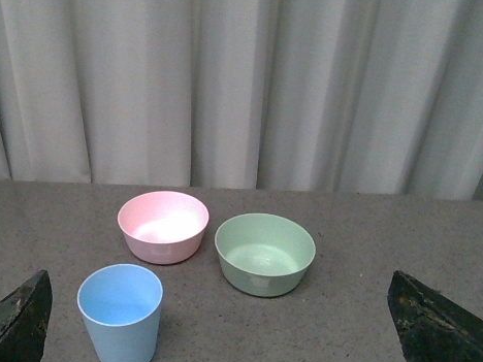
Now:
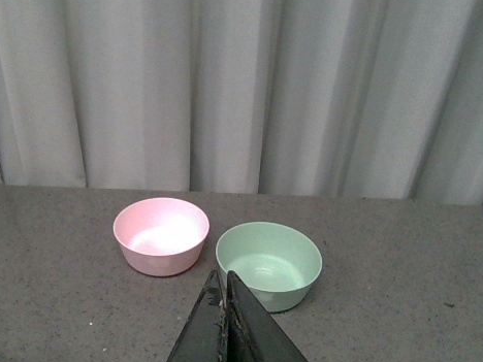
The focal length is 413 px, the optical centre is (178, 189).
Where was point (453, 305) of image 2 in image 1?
[440, 291]
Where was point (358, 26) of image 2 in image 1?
[350, 28]
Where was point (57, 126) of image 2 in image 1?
[64, 123]
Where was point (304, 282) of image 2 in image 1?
[298, 267]
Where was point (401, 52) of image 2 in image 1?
[392, 52]
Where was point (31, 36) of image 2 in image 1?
[40, 38]
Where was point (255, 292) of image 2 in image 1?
[252, 277]
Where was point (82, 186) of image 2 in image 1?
[87, 181]
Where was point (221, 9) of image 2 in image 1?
[220, 12]
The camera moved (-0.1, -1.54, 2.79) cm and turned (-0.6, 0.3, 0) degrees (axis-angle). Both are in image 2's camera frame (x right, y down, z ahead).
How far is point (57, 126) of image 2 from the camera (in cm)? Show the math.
In image 1: (64, 123)
Lens distortion: small
Without the rotation = (64, 123) rotated by (0.6, -0.3, 0) degrees = (61, 118)
Parallax in y = 118 - 126 = -8 px, too small to triangulate
Estimated depth ≈ 62.5 cm
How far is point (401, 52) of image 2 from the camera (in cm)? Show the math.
In image 1: (392, 52)
Lens distortion: small
Without the rotation = (392, 52) rotated by (0.6, -0.3, 0) degrees = (390, 48)
Parallax in x = 390 - 401 = -11 px
Pixels from centre = 390 - 178 = 212 px
Depth = (focal length · move right - pixels from centre · move ahead) / parallax = (413 · (-0.1) - 212 · 2.79) / (-11) = (-41.3 - 591.48) / (-11) = -632.78 / (-11) = 57.5 cm
